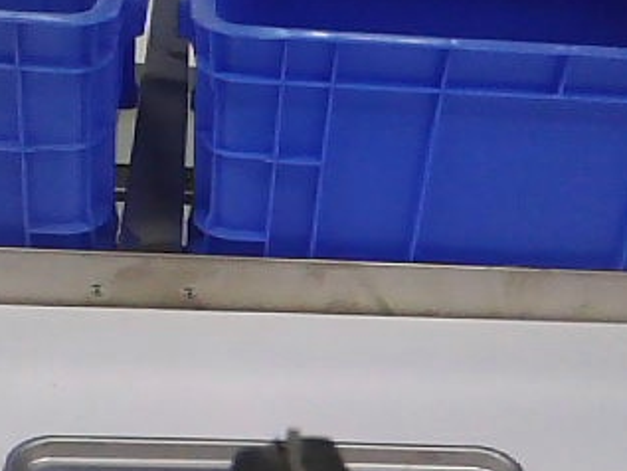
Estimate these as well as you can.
How much distance lies between point [34, 119] and point [509, 64], point to point, in millimetres?
~271 millimetres.

Work out how far point [509, 64] is from the camera's viewpoint. Answer in millimetres.
~558 millimetres.

If you measured straight from point [165, 40] to point [147, 260] with a ruler, what would you get, in millimetres?
~395 millimetres.

Estimate the camera's range to point [165, 40]. Answer in millimetres.
~931 millimetres.

How far is point [171, 119] from where the picture was taken, in millimetres?
~773 millimetres.

